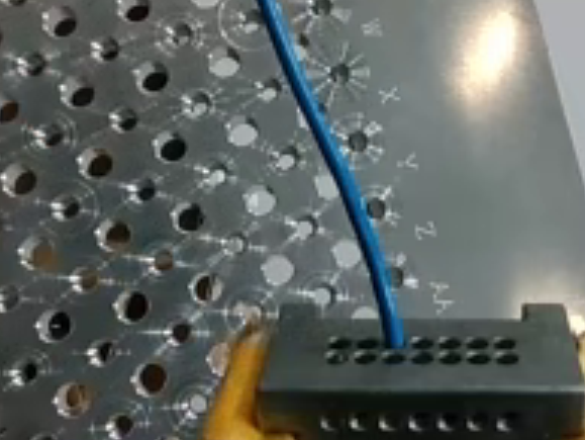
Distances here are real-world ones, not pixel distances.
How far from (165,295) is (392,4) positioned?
0.104m

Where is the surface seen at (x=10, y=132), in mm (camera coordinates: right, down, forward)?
(-74, -23, 257)

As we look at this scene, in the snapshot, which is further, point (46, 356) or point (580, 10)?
point (580, 10)

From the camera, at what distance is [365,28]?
26.2 centimetres

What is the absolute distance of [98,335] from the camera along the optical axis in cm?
25.1

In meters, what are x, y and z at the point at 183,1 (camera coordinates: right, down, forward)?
(-0.030, -0.061, 0.262)

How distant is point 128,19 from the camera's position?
267mm

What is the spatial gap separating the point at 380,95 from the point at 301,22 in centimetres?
3.0

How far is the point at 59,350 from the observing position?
0.821 ft

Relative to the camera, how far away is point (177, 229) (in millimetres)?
254

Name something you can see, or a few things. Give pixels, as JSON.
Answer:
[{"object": "blue cable", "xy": [307, 98]}, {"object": "black connector", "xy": [419, 383]}]

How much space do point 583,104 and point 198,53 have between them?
0.381 feet

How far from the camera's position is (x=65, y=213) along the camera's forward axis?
256 millimetres

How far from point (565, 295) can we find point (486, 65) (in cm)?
7.1

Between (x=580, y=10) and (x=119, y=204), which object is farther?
(x=580, y=10)

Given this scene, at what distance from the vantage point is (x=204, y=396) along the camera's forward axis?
0.817 ft

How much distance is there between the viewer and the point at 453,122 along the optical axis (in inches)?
10.22
